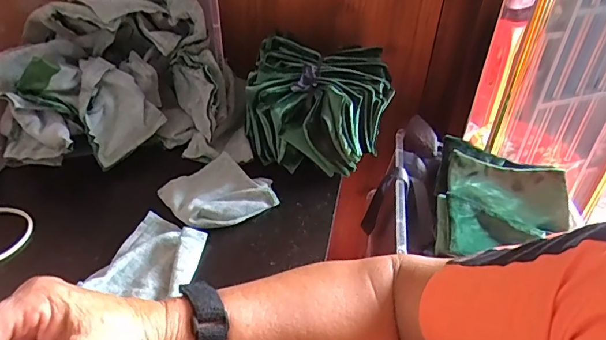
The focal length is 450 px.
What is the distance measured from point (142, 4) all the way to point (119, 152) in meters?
0.186

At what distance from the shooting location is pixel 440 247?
514mm

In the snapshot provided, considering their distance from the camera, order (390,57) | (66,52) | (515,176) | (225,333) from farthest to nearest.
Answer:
(390,57), (515,176), (66,52), (225,333)

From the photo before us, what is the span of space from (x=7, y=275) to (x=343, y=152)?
0.384m

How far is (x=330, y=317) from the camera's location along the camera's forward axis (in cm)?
34.7

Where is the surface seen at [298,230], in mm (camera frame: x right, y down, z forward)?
(-5, 68, 504)

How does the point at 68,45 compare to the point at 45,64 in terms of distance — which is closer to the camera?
the point at 45,64

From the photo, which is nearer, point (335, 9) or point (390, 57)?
point (335, 9)

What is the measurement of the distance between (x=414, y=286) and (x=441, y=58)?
2.375 feet

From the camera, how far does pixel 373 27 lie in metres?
0.736

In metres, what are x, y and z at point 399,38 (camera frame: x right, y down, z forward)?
(0.160, -0.220, 0.752)

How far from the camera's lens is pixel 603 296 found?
0.719 feet

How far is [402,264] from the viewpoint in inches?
15.20

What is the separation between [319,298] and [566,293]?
6.83 inches

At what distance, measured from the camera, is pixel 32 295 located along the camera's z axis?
0.255 meters

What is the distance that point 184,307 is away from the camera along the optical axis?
312 mm

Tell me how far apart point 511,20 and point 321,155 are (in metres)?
1.455

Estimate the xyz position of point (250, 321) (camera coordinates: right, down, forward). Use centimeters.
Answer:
(-3.8, 11.0, 32.6)

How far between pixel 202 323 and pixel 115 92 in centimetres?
35.7

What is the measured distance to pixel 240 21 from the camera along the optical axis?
0.688m

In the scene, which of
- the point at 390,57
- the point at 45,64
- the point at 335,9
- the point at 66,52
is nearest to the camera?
the point at 45,64

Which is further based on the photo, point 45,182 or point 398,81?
point 398,81

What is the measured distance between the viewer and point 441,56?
959 mm
